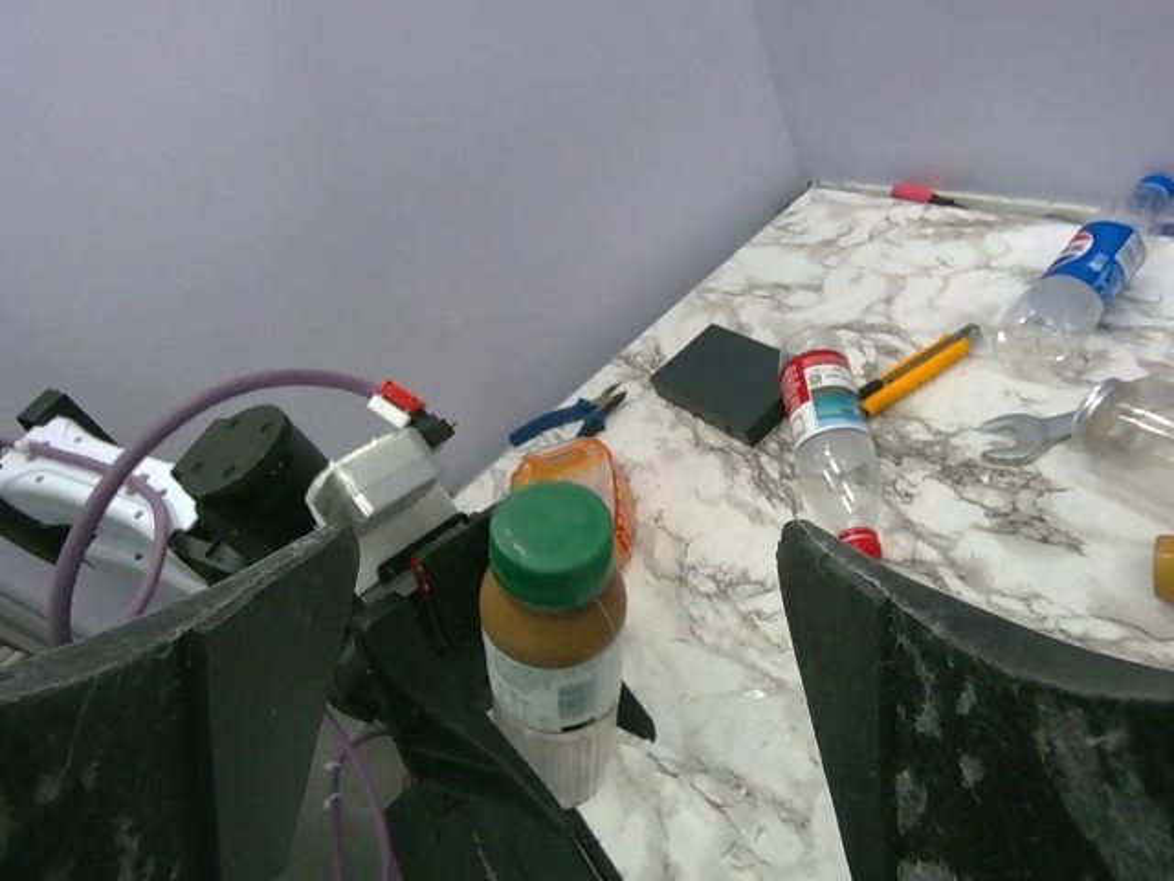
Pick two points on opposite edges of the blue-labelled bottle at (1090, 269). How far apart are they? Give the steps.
Actual size ~ 5.6 cm
Edge pixels: (1064, 247), (1117, 293)
Size in the image = sqrt((1117 - 1064)**2 + (293 - 247)**2) = 70 px
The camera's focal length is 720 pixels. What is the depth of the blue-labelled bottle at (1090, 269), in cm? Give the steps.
Distance from the camera = focal length * actual size / size in the image = 720 * 5.6 / 70 = 57.6 cm
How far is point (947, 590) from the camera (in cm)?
51.2
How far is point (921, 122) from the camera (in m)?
0.799
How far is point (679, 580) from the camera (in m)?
0.628
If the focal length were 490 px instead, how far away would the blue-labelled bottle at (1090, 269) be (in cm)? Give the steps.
Distance from the camera = focal length * actual size / size in the image = 490 * 5.6 / 70 = 39.2 cm
